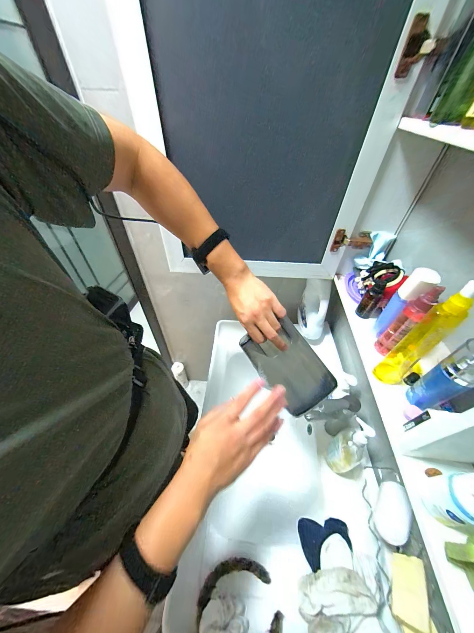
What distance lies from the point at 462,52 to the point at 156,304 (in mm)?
1061

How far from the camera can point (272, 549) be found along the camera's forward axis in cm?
50.1

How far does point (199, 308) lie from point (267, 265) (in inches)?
19.14

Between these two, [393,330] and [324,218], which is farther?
[324,218]

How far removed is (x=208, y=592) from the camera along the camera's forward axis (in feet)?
1.431

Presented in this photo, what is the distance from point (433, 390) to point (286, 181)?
1.632 feet

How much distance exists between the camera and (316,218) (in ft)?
1.885

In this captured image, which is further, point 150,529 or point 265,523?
point 265,523

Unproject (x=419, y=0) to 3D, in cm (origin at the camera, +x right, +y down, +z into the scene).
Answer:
(32.8, -56.7, 39.0)

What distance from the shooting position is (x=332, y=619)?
1.282 ft

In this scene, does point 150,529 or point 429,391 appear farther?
point 429,391

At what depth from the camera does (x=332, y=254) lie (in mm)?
590

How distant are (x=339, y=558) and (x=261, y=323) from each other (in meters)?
0.525

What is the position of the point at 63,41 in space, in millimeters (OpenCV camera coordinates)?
(-398, -630, 500)

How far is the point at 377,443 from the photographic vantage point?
53.9cm

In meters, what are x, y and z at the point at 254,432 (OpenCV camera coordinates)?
(0.025, 0.169, 0.319)

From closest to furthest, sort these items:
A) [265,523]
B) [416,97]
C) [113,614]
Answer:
[113,614], [416,97], [265,523]

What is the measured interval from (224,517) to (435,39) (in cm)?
101.9

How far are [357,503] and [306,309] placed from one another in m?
0.578

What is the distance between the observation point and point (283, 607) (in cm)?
44.0

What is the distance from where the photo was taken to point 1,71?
0.183 metres

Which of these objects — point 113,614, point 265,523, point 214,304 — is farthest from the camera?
point 214,304

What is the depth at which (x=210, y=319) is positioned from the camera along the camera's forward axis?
1.041 metres
